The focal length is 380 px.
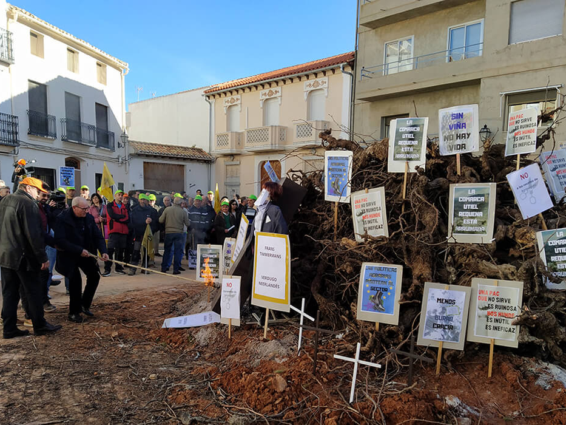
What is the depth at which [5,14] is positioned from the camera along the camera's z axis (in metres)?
15.9

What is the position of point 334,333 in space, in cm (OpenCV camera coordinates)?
(49, 114, 366)

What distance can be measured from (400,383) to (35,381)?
341 cm

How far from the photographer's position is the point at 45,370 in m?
3.87

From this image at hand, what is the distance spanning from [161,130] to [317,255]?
2839 centimetres

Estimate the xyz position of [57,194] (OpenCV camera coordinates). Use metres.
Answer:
(-4.25, -0.34, 7.14)

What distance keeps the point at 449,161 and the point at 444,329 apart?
2.23m

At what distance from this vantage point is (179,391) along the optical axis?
3560 mm

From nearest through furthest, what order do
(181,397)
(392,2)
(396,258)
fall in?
(181,397)
(396,258)
(392,2)

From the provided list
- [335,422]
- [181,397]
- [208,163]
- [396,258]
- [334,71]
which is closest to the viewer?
[335,422]

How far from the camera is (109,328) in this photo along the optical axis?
5.17m

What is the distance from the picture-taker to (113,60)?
70.8 feet

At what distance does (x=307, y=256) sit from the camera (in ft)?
17.3

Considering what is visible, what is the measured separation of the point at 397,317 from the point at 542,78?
1281cm

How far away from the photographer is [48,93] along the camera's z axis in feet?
58.5

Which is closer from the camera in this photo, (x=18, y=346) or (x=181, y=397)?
(x=181, y=397)

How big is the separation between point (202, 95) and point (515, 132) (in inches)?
972

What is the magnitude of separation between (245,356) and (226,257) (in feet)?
7.77

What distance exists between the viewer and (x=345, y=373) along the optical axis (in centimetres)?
360

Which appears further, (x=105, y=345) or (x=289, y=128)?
(x=289, y=128)

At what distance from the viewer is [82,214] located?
5.40m

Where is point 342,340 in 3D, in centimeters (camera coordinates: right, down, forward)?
(63, 137, 413)

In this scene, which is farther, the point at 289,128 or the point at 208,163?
the point at 208,163
